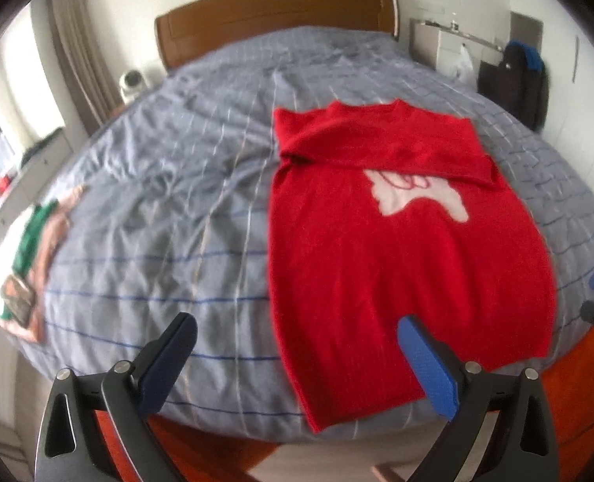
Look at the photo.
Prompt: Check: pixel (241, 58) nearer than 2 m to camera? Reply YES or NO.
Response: YES.

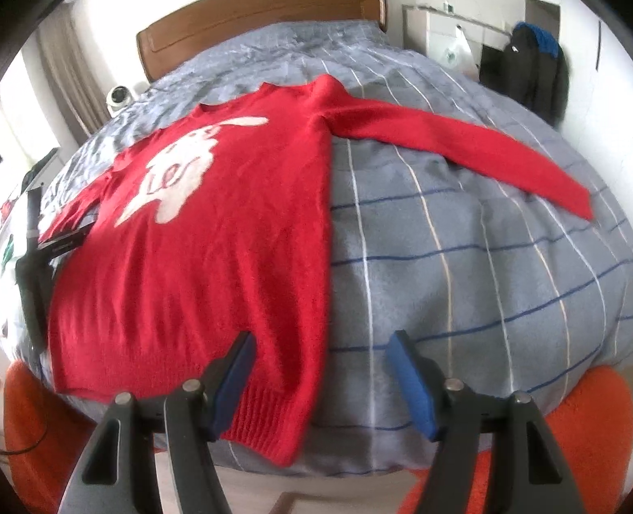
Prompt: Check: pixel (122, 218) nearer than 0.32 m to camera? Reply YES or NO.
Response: YES.

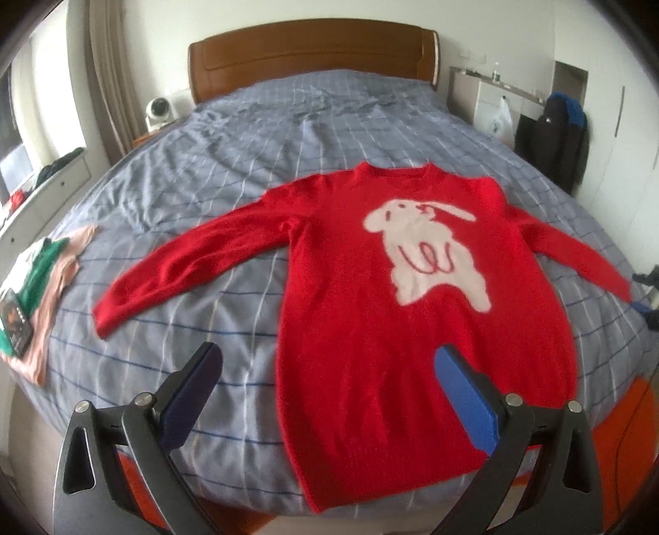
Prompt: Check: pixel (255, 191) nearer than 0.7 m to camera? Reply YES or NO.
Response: YES.

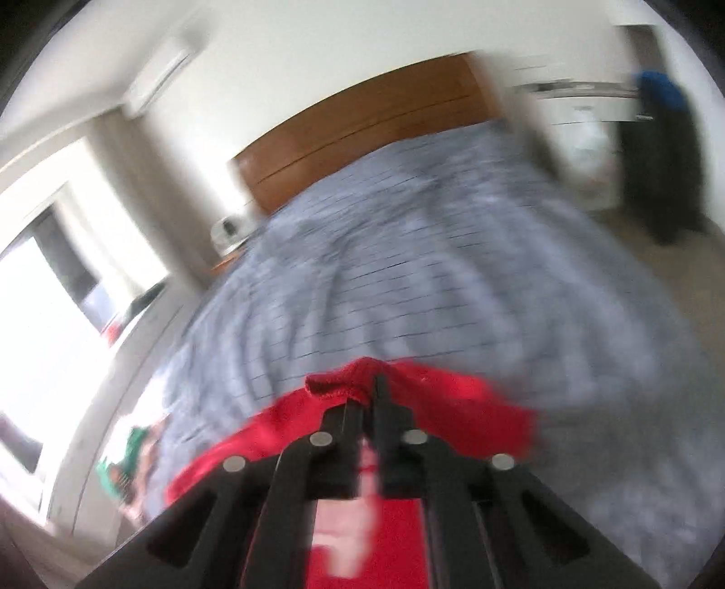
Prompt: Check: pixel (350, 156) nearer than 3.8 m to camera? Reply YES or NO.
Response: YES.

